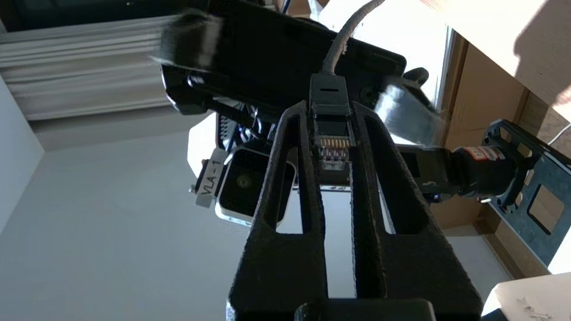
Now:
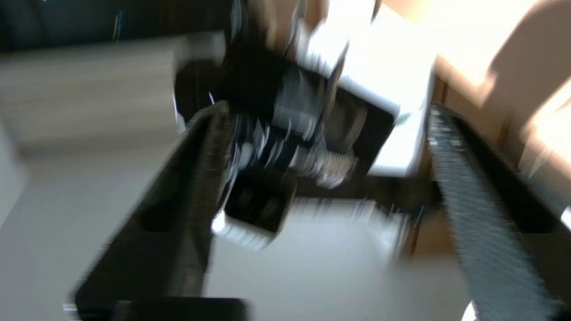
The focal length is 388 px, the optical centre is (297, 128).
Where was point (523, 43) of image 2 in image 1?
[553, 22]
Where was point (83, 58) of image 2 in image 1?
[92, 32]
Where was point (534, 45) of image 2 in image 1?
[566, 24]
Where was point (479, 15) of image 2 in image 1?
out of view
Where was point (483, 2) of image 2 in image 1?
out of view
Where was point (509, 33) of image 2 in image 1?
[538, 10]
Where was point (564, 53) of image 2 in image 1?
out of view
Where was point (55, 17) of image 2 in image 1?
out of view
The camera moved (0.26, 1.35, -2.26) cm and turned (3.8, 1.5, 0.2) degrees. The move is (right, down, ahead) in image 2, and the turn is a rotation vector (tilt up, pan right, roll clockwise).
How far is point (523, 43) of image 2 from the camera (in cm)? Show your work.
Same point in image 1: (553, 22)
Lens distortion: small
Without the rotation = (553, 22) rotated by (-3.8, -1.5, -0.2) degrees = (535, 50)
Shift in x = 535 - 523 = 12 px
Pixels from centre = 535 - 297 = 238 px
Depth = (focal length * move right - pixels from centre * move ahead) / shift = (388 * 0.26 - 238 * (-2.26)) / 12 = (100.88 - (-537.88)) / 12 = 638.76 / 12 = 53.2 cm
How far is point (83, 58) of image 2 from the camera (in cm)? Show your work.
Same point in image 1: (92, 32)
Lens distortion: small
Without the rotation = (92, 32) rotated by (-3.8, -1.5, -0.2) degrees = (82, 58)
Shift in x = 82 - 83 = -1 px, too small to triangulate
Depth by eye: about 277.6 cm
